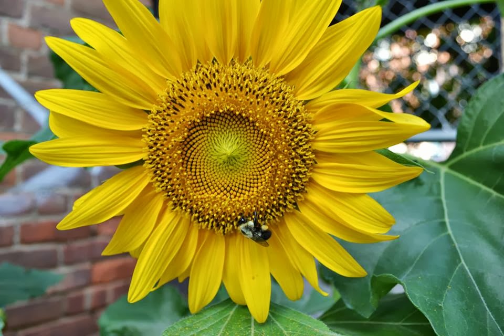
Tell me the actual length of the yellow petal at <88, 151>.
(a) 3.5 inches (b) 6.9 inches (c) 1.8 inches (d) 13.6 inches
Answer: (c)
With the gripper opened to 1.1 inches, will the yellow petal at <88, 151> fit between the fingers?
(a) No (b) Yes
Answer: (b)
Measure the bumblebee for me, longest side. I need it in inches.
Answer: 0.6 inches
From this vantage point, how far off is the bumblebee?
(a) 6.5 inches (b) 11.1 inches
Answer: (b)
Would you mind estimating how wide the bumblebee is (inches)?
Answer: 0.3 inches
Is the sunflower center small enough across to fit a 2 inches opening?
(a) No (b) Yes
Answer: (a)
